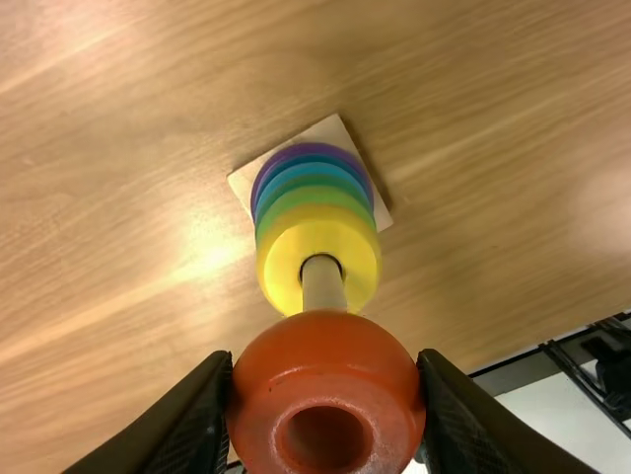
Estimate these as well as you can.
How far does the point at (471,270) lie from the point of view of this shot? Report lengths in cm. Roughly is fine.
30 cm.
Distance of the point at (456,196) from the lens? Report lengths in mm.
282 mm.
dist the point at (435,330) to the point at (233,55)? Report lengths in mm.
254 mm.
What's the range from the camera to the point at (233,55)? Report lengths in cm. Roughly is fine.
25 cm.
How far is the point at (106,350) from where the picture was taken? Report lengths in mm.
308 mm.
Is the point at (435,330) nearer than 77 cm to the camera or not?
Yes.
